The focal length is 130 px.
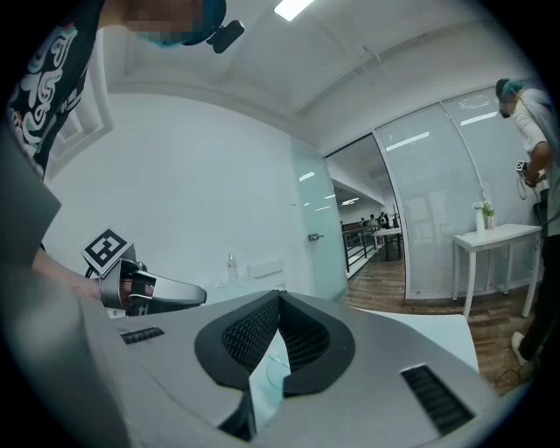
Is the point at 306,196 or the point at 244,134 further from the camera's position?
the point at 306,196

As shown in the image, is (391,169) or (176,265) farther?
(391,169)

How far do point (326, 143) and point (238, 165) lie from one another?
171.3cm

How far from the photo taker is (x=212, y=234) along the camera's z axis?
35.65 inches

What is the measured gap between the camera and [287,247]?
129.7 centimetres

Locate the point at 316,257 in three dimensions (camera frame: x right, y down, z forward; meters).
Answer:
(0.419, 0.402, 1.467)

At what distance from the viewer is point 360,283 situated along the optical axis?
2.044 m

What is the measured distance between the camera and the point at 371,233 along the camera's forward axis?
10.759 feet

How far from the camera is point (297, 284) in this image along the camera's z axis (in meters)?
1.278

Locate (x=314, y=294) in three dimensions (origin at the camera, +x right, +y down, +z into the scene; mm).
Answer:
(402, 833, 1401)

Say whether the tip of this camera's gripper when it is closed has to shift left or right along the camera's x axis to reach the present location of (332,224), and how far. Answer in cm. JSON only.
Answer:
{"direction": "right", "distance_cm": 76.0}

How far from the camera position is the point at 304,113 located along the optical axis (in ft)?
7.158

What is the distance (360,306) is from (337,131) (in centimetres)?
262.3

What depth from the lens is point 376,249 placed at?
12.262 feet

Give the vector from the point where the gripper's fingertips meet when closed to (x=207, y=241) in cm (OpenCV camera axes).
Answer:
(-51.1, 8.5, 77.2)

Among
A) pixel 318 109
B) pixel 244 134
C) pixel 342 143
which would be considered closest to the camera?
pixel 244 134

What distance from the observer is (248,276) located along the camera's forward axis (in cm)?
100.2

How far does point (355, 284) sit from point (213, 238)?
2355mm

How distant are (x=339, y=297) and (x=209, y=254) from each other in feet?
5.759

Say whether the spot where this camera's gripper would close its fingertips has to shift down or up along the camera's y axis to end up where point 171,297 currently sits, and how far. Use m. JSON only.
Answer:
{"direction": "down", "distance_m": 0.042}

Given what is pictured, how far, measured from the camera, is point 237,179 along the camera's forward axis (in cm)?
110.4

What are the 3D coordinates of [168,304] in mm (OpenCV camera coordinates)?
(-141, 103, 122)

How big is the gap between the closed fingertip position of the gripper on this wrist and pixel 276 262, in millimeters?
1111

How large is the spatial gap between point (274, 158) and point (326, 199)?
93.0 cm

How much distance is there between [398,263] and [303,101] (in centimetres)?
390.5

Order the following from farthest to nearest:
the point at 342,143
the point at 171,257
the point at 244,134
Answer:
the point at 342,143 → the point at 244,134 → the point at 171,257

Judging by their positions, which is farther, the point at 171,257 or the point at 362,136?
the point at 362,136
